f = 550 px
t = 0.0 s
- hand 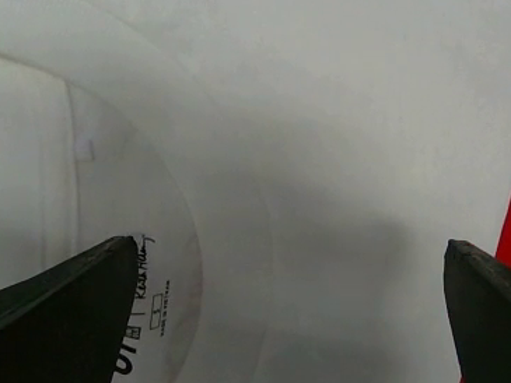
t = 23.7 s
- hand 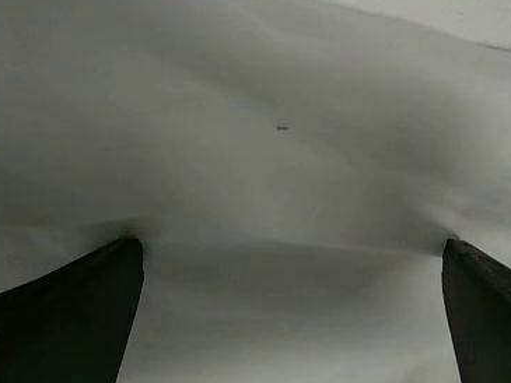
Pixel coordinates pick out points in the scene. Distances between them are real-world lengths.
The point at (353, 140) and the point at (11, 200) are 8.9 cm apart.
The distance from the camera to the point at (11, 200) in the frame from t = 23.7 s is 14.0 cm.
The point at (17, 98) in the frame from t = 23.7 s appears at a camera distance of 12.8 cm.
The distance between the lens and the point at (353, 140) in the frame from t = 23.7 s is 15.1 cm.
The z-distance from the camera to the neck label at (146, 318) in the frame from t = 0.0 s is 18.0 cm.
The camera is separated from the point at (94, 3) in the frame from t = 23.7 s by 12.0 cm.
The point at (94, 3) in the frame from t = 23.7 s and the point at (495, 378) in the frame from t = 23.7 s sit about 11.2 cm from each other.
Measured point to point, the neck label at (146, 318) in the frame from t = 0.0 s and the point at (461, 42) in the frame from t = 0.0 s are 13.3 cm apart.
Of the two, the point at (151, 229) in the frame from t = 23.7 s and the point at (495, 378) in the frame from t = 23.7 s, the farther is the point at (151, 229) in the frame from t = 23.7 s.
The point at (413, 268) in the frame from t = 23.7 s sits 17.7 cm from the camera.
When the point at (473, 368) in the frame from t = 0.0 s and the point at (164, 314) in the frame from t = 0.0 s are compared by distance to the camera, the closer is the point at (473, 368) in the frame from t = 0.0 s.
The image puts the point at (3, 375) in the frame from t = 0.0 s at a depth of 9.1 cm.
